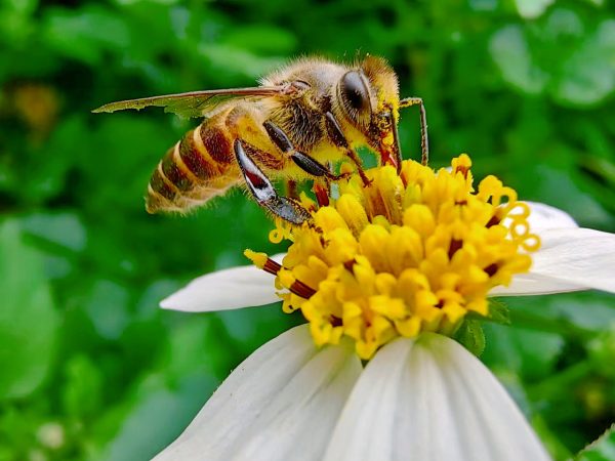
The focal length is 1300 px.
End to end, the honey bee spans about 12 millimeters.
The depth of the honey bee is 54 millimeters.
